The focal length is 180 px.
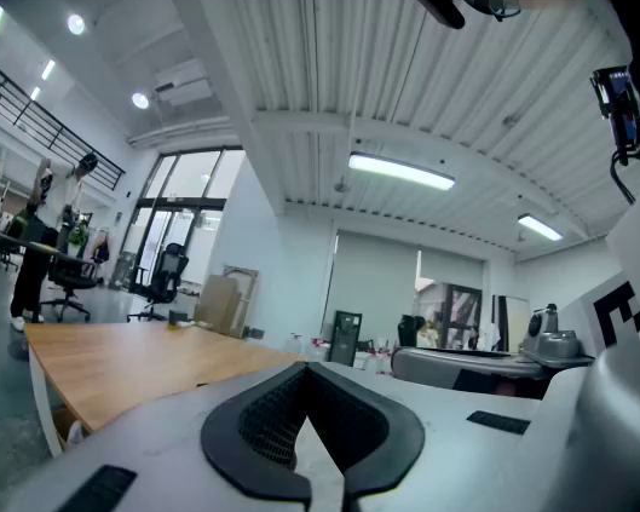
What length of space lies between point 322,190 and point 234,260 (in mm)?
2069

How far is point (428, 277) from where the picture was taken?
3.464 metres

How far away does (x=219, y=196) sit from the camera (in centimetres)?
400.7

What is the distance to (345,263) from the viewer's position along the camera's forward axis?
343.0cm

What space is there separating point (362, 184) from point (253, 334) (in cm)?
307.3

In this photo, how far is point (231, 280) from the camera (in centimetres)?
304.5

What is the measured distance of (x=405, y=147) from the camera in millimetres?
1925

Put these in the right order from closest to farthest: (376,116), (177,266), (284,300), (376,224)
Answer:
(376,116) < (177,266) < (284,300) < (376,224)

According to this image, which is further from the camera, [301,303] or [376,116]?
[301,303]

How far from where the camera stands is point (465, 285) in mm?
3446

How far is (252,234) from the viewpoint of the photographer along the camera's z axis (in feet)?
11.213

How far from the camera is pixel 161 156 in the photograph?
4.394 meters

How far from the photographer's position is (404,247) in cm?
359.1

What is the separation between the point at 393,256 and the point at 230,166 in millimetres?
4504

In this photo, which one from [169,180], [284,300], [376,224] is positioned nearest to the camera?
[284,300]

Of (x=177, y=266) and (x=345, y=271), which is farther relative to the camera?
(x=345, y=271)

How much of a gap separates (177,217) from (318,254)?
148.71 inches

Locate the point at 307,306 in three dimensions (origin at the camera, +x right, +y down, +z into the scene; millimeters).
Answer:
(-203, 882, 3089)

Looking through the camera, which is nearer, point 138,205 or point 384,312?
point 384,312

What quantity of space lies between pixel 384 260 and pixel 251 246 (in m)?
2.571

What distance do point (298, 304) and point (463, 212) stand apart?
3311 mm

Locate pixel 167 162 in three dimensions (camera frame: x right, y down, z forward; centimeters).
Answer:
(-465.4, -305.5, 434.6)

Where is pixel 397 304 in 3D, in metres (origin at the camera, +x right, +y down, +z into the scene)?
(1.475, 0.894, 3.288)
